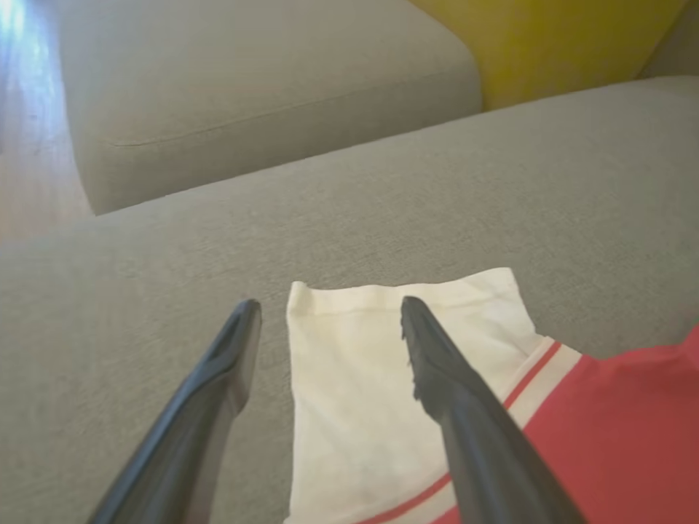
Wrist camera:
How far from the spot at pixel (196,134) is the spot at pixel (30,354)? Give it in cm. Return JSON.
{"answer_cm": 27.5}

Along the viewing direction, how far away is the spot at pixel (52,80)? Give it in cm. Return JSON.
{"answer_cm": 103.6}

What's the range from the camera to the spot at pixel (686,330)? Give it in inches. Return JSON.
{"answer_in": 8.4}

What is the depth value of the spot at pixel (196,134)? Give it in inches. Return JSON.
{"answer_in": 15.0}

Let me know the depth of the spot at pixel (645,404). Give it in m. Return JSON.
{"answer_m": 0.180}

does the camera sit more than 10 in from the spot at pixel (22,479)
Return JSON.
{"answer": false}

